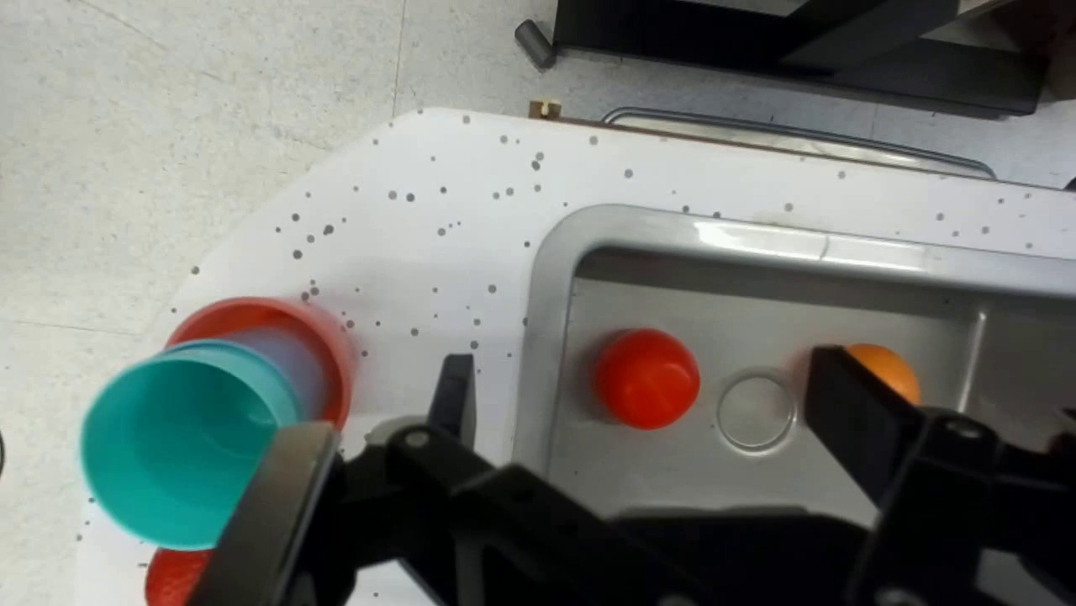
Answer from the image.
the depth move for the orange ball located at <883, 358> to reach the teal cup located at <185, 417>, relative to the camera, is closer
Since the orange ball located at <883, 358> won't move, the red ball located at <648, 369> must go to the right in the image to meet it.
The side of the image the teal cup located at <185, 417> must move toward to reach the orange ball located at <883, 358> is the right.
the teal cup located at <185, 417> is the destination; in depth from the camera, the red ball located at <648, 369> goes closer
